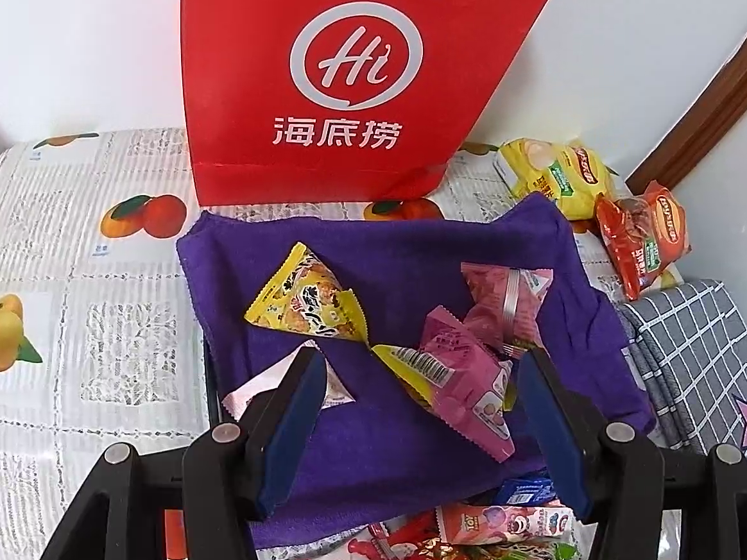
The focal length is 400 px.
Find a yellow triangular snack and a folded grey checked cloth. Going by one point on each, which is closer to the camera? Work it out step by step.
Yellow triangular snack: at (308, 300), depth ≈ 23.7 cm
Folded grey checked cloth: at (706, 361), depth ≈ 37.5 cm
Comparison: 23.7 < 37.5
Closer to the camera: yellow triangular snack
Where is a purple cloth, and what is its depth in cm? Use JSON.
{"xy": [404, 252], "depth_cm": 32.4}
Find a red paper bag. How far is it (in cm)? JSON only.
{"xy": [353, 53], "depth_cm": 21.7}
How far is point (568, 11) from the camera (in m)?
0.341
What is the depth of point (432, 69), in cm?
24.3
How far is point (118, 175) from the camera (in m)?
0.284
